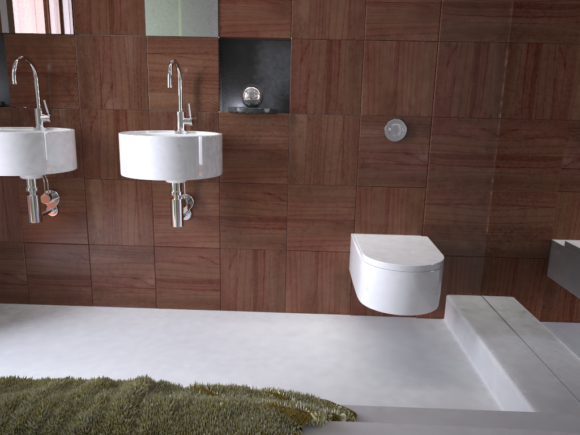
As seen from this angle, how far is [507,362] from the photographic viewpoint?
1.76 m

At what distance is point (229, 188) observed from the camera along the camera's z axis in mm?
2327

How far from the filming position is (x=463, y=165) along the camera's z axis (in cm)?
226

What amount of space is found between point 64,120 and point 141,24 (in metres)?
0.56

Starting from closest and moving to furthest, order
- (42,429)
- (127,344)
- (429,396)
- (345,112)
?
(42,429), (429,396), (127,344), (345,112)

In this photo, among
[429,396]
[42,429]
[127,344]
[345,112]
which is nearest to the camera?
[42,429]

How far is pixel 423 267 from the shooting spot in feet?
5.97

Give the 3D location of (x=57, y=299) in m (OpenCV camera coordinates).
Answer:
(-1.15, 0.41, 2.47)

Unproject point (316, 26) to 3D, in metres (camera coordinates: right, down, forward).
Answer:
(0.11, -0.82, 2.16)

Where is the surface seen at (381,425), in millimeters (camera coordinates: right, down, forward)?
(149, 340, 820)

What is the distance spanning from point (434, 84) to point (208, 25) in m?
1.02

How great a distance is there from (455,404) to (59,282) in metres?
1.87

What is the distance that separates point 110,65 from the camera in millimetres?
2222

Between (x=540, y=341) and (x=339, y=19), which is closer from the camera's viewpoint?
(x=540, y=341)

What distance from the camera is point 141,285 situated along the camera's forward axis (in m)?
2.44

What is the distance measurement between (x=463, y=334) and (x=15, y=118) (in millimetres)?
2208

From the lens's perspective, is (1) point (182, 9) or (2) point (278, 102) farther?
(2) point (278, 102)

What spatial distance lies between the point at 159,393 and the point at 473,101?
186 cm

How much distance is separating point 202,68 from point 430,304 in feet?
4.53

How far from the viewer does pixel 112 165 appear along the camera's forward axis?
2.32 m

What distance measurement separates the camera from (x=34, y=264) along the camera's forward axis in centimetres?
244

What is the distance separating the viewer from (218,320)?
2354 millimetres
